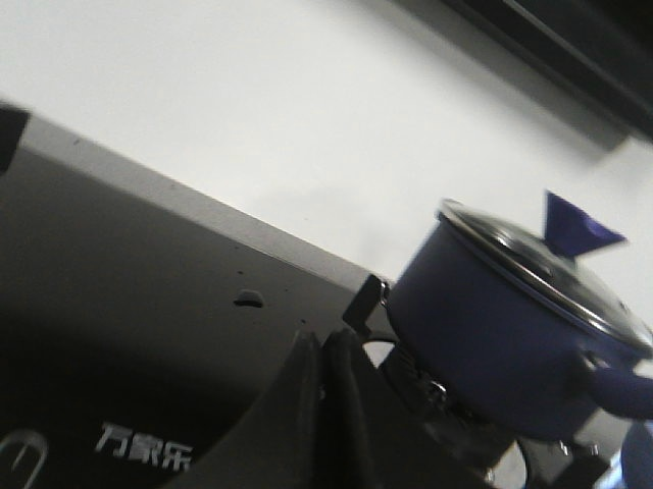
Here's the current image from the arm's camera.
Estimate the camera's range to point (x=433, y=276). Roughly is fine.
33 centimetres
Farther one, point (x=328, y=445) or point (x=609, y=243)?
point (x=609, y=243)
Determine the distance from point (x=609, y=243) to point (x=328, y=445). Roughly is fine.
30 centimetres
